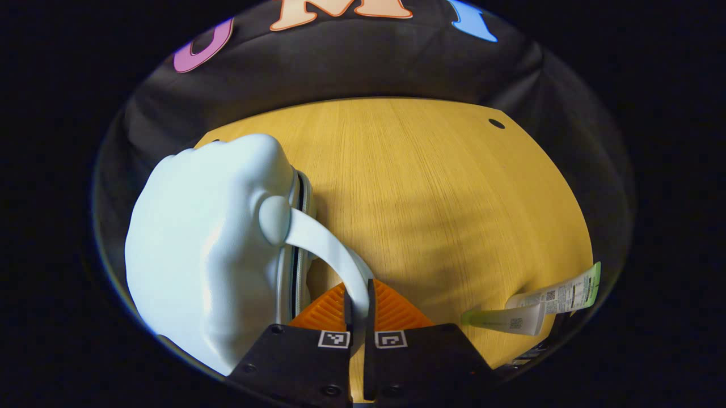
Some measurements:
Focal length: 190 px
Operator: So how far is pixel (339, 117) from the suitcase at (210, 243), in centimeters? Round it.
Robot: 40 centimeters
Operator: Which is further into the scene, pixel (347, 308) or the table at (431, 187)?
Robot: the table at (431, 187)
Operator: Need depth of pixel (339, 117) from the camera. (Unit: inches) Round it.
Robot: 15 inches
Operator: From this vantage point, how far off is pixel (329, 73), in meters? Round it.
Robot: 0.35 meters
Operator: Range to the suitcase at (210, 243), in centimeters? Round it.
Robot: 8 centimeters
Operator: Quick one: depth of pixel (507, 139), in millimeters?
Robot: 330 millimeters
